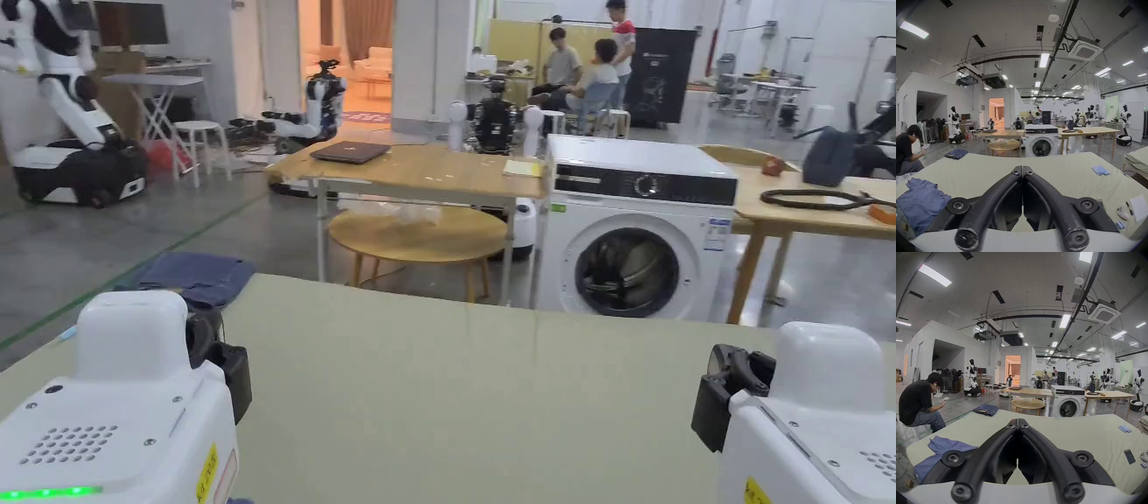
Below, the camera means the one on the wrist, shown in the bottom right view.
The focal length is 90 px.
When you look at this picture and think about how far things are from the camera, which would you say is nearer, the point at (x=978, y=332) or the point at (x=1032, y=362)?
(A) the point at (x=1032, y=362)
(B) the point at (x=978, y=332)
(B) the point at (x=978, y=332)
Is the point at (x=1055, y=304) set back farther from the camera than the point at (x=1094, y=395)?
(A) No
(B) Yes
(B) Yes
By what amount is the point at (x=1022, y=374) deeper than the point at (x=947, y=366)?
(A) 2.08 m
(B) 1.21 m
(A) 2.08 m
